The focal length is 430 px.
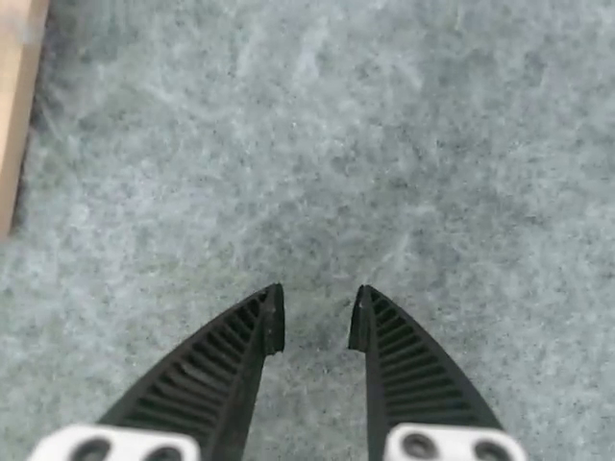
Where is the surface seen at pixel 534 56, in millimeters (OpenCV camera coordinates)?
(75, -60, 150)

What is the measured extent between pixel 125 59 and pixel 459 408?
13.4 centimetres

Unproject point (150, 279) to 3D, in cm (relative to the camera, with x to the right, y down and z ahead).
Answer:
(-5.2, 1.5, 13.5)

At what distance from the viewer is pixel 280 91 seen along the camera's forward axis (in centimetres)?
14.0

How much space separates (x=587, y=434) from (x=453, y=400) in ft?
0.333

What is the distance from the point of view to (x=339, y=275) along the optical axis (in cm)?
14.2

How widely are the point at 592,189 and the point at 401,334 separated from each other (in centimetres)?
9.6

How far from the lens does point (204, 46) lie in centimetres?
13.7

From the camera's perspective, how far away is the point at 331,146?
0.466 ft

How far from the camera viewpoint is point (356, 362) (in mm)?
142

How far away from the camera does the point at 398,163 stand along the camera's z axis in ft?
0.475

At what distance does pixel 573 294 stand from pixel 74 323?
0.164 meters

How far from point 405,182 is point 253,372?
0.259ft

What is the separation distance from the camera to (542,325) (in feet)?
0.493

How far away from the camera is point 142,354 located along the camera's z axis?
0.441 ft

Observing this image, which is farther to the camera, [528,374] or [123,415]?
[528,374]

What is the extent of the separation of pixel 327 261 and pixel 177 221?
0.049m

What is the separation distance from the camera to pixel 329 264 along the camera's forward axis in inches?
5.56

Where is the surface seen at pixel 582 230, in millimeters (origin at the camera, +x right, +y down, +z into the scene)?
(93, 0, 152)

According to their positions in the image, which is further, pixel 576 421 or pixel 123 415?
pixel 576 421

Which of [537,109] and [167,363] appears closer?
[167,363]
